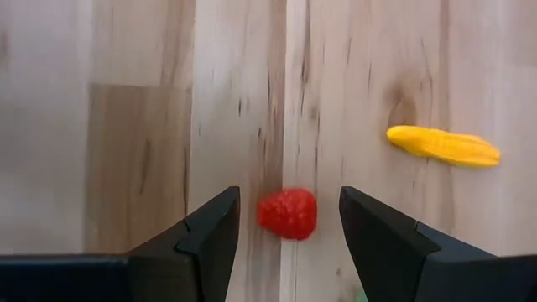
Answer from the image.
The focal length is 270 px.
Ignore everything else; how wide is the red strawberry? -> 2.7 centimetres
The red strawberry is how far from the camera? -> Approximately 12.1 centimetres.
